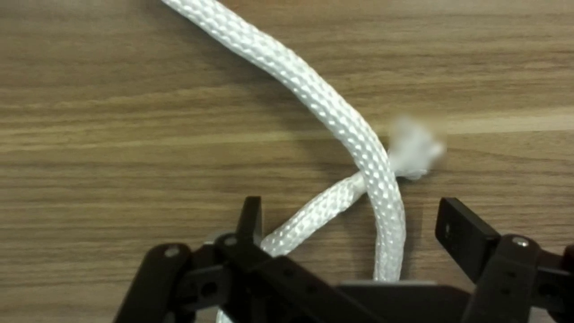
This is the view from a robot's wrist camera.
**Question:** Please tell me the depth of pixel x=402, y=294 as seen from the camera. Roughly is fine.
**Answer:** 9 centimeters.

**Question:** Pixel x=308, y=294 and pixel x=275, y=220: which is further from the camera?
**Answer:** Pixel x=275, y=220.

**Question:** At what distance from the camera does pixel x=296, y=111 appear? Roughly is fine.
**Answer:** 16 centimeters.

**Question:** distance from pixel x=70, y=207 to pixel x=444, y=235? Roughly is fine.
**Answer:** 19 centimeters.

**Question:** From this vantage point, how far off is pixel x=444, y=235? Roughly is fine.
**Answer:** 15 centimeters.

